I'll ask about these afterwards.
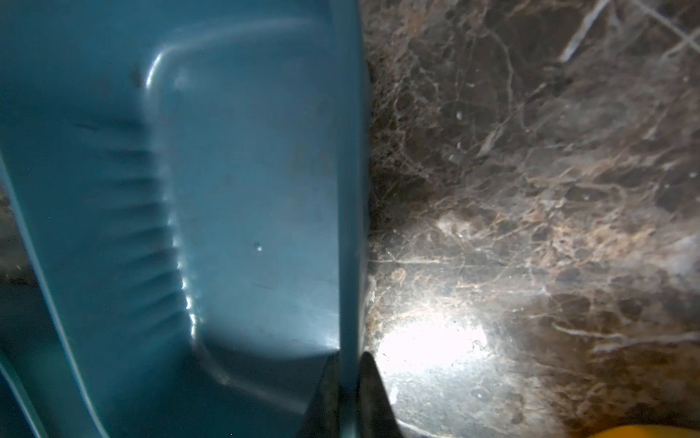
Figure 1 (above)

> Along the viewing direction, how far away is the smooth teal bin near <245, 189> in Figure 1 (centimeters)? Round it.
15 centimeters
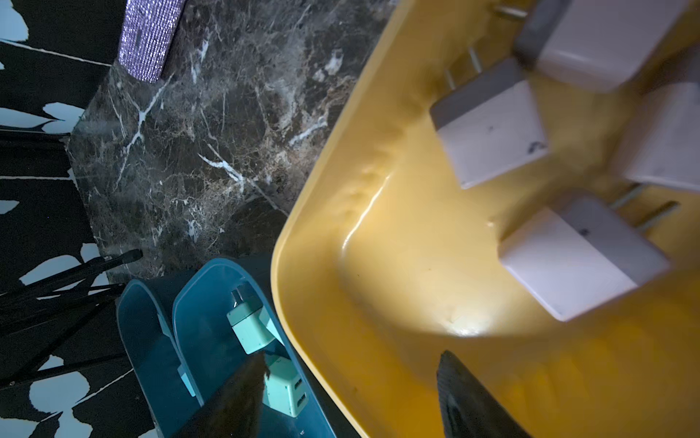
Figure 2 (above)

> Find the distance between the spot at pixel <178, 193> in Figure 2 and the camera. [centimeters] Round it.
33 centimeters
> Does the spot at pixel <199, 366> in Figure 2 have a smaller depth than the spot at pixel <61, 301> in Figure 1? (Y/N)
N
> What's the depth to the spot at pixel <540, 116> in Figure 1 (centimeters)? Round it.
10 centimeters
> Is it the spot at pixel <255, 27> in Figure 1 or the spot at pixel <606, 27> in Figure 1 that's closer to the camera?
the spot at pixel <606, 27> in Figure 1
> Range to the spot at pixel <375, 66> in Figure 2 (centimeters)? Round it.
10 centimeters
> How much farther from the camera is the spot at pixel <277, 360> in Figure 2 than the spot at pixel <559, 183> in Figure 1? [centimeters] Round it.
16 centimeters
